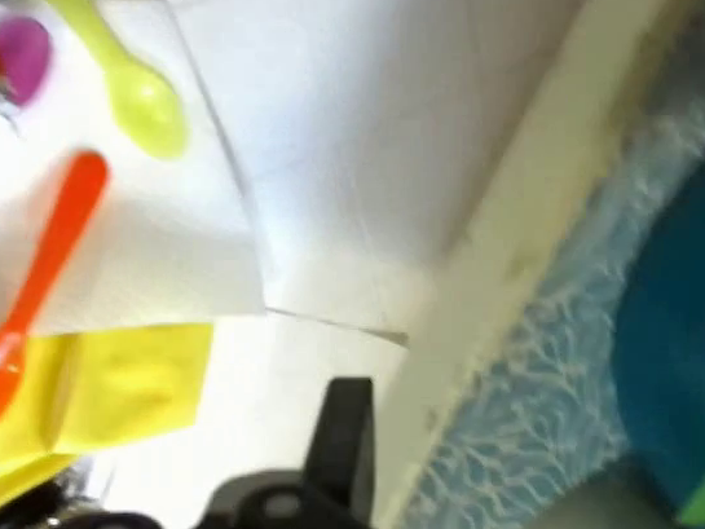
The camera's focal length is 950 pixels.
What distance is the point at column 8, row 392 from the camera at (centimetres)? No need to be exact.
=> 51 centimetres.
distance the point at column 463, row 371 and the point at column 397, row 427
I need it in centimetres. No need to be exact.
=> My estimate is 2 centimetres.
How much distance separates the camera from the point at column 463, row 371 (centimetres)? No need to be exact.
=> I'd say 21 centimetres.
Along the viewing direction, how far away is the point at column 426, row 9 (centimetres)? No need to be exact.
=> About 59 centimetres from the camera.
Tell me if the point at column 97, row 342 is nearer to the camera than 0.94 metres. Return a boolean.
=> True
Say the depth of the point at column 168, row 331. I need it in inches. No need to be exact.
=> I'd estimate 22 inches.
